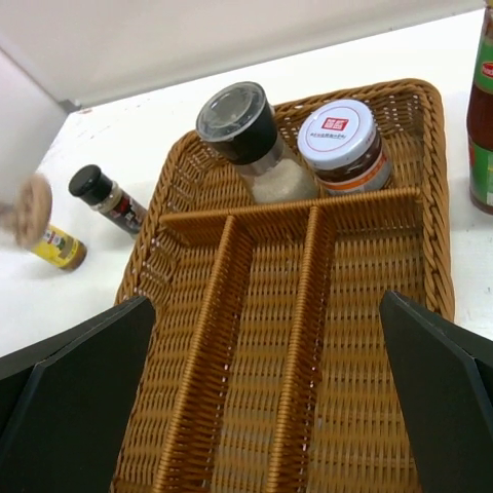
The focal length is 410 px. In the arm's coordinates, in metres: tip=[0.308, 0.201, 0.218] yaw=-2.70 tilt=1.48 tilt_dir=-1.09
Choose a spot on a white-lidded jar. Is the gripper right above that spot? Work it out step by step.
White-lidded jar: at (340, 139)
Spot straight below the gripper: (382, 410)
Offset right in the picture ~ 0.019 m (measured parallel to the ground, though from here the point appears left of the landing spot)
Offset up in the picture ~ 0.173 m
Picture right, in the arm's axes = (cos(yaw), sin(yaw)) = (cos(-2.70), sin(-2.70)) = (-0.904, -0.427)
Picture up, in the arm's axes = (-sin(yaw), cos(yaw)) = (0.427, -0.904)
Move = offset right * picture right + offset up * picture up = 0.019 * (-0.904, -0.427) + 0.173 * (0.427, -0.904) = (0.057, -0.165) m
Goal = tip + move = (0.308, 0.201) + (0.057, -0.165) = (0.365, 0.036) m
Distance to move = sqrt(0.057**2 + (-0.165)**2) = 0.175 m
Lined up (within 0.02 m)? 0.175 >= 0.02, so no
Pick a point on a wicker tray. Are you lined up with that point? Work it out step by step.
Wicker tray: at (267, 392)
Spot straight below the gripper: (382, 410)
Offset right in the picture ~ -0.092 m
Offset up in the picture ~ 0.023 m
Picture right, in the arm's axes = (cos(yaw), sin(yaw)) = (cos(-2.70), sin(-2.70)) = (-0.904, -0.427)
Picture up, in the arm's axes = (-sin(yaw), cos(yaw)) = (0.427, -0.904)
Move = offset right * picture right + offset up * picture up = -0.092 * (-0.904, -0.427) + 0.023 * (0.427, -0.904) = (0.093, 0.018) m
Goal = tip + move = (0.308, 0.201) + (0.093, 0.018) = (0.401, 0.219) m
Distance to move = sqrt(0.093**2 + 0.018**2) = 0.095 m
Lined up (within 0.02 m)? 0.095 >= 0.02, so no
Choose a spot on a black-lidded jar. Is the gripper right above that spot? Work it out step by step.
Black-lidded jar: at (90, 185)
Spot straight below the gripper: (382, 410)
Offset right in the picture ~ -0.247 m
Offset up in the picture ~ 0.229 m
Picture right, in the arm's axes = (cos(yaw), sin(yaw)) = (cos(-2.70), sin(-2.70)) = (-0.904, -0.427)
Picture up, in the arm's axes = (-sin(yaw), cos(yaw)) = (0.427, -0.904)
Move = offset right * picture right + offset up * picture up = -0.247 * (-0.904, -0.427) + 0.229 * (0.427, -0.904) = (0.321, -0.102) m
Goal = tip + move = (0.308, 0.201) + (0.321, -0.102) = (0.629, 0.099) m
Distance to move = sqrt(0.321**2 + (-0.102)**2) = 0.337 m
Lined up (within 0.02 m)? 0.337 >= 0.02, so no
